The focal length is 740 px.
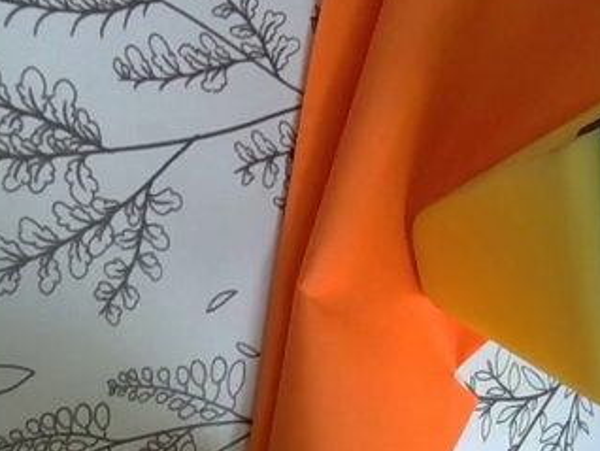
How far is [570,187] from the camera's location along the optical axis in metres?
0.084

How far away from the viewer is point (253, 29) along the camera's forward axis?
102 millimetres

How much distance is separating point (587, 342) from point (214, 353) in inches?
1.84

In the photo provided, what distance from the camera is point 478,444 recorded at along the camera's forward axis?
4.90 inches

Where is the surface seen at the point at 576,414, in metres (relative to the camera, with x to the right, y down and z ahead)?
(0.053, 0.037, 0.141)

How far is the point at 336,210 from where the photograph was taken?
10.3 cm

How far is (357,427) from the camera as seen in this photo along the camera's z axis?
104 millimetres

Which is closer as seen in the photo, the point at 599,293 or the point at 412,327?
the point at 599,293

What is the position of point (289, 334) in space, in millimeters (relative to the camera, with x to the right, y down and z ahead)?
(-1, 15, 100)

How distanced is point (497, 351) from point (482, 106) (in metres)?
0.043

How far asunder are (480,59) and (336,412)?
0.057 meters

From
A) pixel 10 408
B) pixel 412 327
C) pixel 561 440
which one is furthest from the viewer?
pixel 561 440

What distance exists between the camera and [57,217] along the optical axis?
8.5 cm

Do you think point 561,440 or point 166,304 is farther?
point 561,440

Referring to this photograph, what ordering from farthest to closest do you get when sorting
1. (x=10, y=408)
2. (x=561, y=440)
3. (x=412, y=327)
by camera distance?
1. (x=561, y=440)
2. (x=412, y=327)
3. (x=10, y=408)

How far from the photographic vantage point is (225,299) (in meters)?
0.097

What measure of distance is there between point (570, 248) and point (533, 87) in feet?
0.115

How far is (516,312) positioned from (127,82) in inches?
2.29

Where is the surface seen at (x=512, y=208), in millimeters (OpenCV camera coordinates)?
(26, -2, 93)

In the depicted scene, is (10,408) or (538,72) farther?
(538,72)

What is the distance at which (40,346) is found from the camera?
8.3 centimetres

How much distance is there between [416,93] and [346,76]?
1.1 centimetres

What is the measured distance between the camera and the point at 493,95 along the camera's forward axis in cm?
11.3
